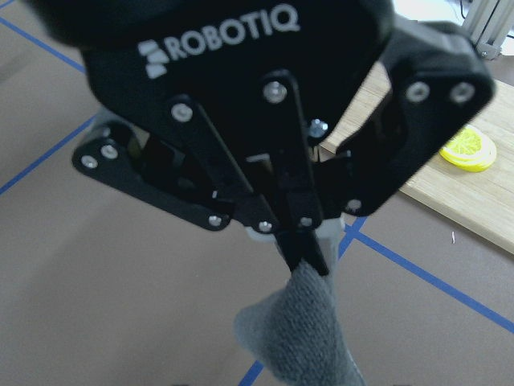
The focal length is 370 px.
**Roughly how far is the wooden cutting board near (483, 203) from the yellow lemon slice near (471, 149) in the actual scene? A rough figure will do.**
approximately 7 cm

